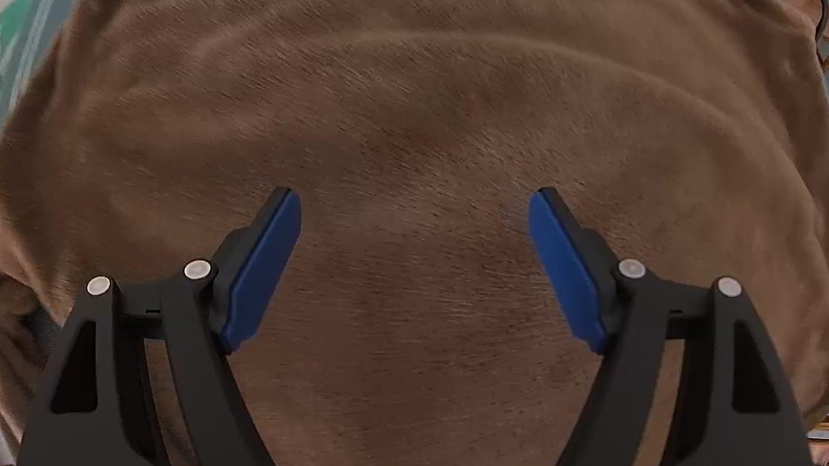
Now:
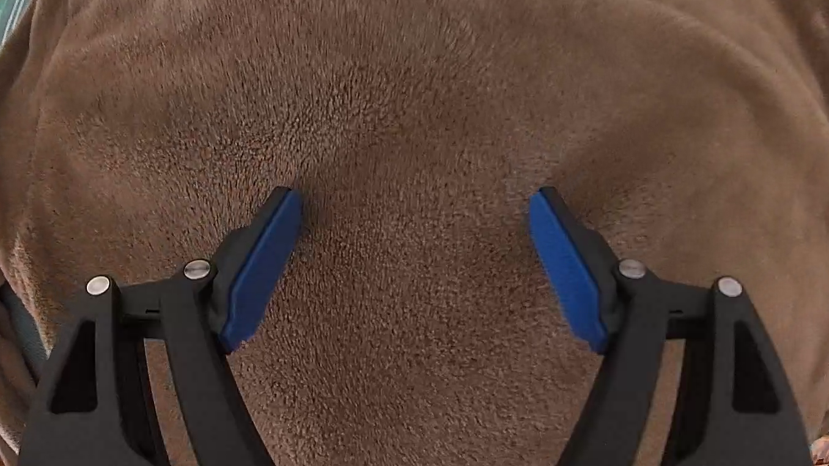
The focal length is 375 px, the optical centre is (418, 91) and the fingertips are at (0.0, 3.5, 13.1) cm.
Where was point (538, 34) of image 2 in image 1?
[532, 103]
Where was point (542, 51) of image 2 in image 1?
[535, 117]
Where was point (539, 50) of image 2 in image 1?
[532, 117]
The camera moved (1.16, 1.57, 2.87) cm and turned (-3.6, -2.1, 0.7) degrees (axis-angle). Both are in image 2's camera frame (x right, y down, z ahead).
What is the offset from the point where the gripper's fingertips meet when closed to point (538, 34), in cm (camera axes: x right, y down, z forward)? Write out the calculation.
In image 1: (532, 103)
Lens distortion: small
Without the rotation = (532, 103) rotated by (3.6, 2.1, -0.7) degrees = (547, 78)
Disparity in y = 78 − 34 = 44 px
Pixels from centre = 78 − 91 = -13 px
Depth = (focal length × move down − pixels from centre × move ahead) ÷ disparity = (375 × 1.57 − (-13) × 2.87) ÷ 44 = (588.75 − (-37.31)) ÷ 44 = 626.06 ÷ 44 = 14.2 cm
Right of the camera ≈ 4.7 cm
Down from the camera ≈ -2.3 cm
Offset = (right, down, depth) − fingertips = (4.7, -2.3, 14.2) − (0.0, 3.5, 13.1) = (4.7, -5.8, 1.1) cm
Is that point where the fingertips would close? no
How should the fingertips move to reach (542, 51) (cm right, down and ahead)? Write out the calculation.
In image 1: (535, 117)
Lens distortion: small
Without the rotation = (535, 117) rotated by (3.6, 2.1, -0.7) degrees = (550, 92)
Disparity in y = 92 − 51 = 41 px
Pixels from centre = 92 − 91 = 1 px
Depth = (focal length × move down − pixels from centre × move ahead) ÷ disparity = (375 × 1.57 − 1 × 2.87) ÷ 41 = (588.75 − 2.87) ÷ 41 = 585.88 ÷ 41 = 14.3 cm
Right of the camera ≈ 4.9 cm
Down from the camera ≈ -1.6 cm
Offset = (right, down, depth) − fingertips = (4.9, -1.6, 14.3) − (0.0, 3.5, 13.1) = (4.9, -5.1, 1.2) cm
Is that point where the fingertips would close? no
